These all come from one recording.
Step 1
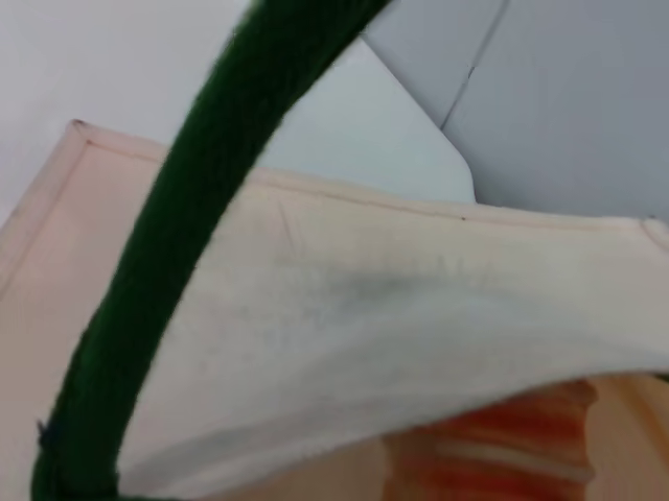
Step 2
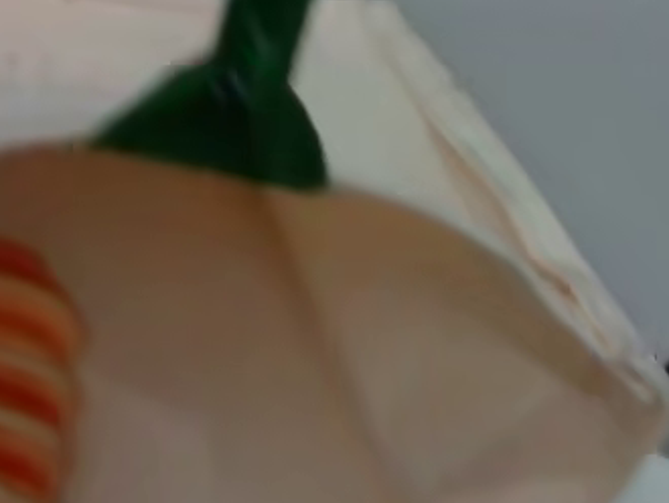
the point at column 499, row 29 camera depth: 414 millimeters
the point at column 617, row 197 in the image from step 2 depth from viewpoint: 410 millimeters
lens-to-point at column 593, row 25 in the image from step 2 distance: 388 millimeters
